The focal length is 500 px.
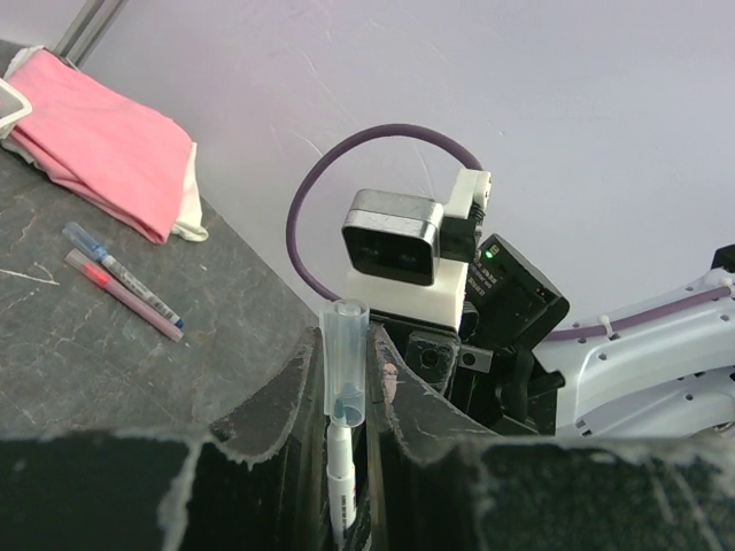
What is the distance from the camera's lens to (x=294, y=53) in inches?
27.40

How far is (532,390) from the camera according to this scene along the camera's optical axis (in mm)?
339

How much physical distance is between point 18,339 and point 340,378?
298 mm

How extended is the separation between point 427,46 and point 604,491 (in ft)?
2.363

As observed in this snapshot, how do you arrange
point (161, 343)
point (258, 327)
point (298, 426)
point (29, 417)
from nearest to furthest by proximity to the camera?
point (298, 426)
point (29, 417)
point (161, 343)
point (258, 327)

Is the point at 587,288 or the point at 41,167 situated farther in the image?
the point at 587,288

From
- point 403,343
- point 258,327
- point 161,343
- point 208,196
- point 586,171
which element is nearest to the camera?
point 403,343

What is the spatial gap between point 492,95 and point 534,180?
13.0 centimetres

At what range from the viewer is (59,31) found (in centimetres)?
68.8

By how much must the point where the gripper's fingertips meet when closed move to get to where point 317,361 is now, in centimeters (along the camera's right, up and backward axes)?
(-0.5, -0.1, 3.5)

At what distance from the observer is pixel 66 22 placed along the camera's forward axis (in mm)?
686

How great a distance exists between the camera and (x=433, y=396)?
0.093 metres

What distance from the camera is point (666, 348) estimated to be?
365 mm

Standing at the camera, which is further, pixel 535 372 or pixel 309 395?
pixel 535 372

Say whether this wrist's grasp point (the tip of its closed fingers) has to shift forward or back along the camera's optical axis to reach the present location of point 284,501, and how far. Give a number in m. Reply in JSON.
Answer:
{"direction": "back", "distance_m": 0.096}

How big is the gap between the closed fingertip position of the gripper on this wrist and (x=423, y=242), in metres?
0.078

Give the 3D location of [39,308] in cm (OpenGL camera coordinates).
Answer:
(-24.4, -2.4, -35.9)

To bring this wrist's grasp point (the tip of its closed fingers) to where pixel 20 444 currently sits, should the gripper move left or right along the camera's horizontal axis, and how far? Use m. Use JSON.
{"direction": "left", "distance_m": 0.017}

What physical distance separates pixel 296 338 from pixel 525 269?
39.9 cm

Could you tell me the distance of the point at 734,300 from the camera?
0.372 meters

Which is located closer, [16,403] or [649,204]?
[16,403]

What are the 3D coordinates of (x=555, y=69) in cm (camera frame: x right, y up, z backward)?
(24.7, 27.2, -65.9)

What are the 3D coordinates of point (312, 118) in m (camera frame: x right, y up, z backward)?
(-0.079, 0.226, -0.713)

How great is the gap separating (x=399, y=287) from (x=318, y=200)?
517 millimetres

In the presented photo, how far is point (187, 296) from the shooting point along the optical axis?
0.515 m

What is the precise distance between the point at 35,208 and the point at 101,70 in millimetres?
410

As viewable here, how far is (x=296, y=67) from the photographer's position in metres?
0.700
